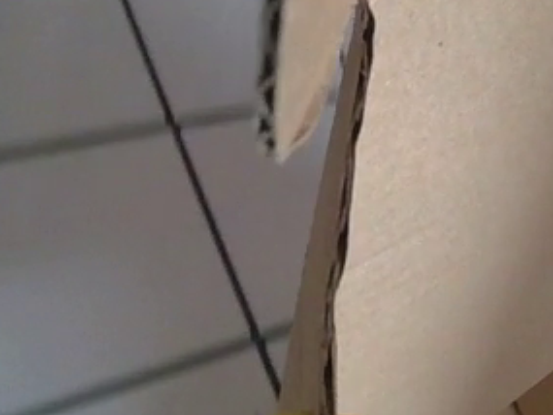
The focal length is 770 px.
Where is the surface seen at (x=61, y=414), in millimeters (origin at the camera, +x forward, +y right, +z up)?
(269, -74, -71)

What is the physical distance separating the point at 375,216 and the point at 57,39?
0.256 metres

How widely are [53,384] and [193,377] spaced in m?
0.050

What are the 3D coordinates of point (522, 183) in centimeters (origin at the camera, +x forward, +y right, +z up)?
(14.6, 4.7, 0.5)

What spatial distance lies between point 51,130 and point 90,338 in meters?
0.088

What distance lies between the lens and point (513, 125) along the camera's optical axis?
0.429 ft

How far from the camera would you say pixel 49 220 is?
0.298 m

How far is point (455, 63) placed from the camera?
108 millimetres

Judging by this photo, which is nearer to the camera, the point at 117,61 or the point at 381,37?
the point at 381,37

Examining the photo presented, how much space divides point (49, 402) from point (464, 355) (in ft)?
0.515

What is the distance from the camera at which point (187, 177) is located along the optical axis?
0.326 m

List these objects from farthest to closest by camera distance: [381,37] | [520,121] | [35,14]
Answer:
[35,14] → [520,121] → [381,37]

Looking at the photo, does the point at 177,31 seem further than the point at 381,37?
Yes

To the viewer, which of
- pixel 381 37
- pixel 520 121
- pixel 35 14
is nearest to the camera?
pixel 381 37

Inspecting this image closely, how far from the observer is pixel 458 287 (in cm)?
15.3

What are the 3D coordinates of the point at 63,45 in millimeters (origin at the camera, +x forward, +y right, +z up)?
(334, -93, 71)

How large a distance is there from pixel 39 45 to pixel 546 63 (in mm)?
255

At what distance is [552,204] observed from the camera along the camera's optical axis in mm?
161

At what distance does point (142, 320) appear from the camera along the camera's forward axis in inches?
11.52

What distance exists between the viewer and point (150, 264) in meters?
0.304

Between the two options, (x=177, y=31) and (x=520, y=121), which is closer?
(x=520, y=121)

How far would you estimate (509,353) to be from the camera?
19.4 cm

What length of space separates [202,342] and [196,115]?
0.103 metres
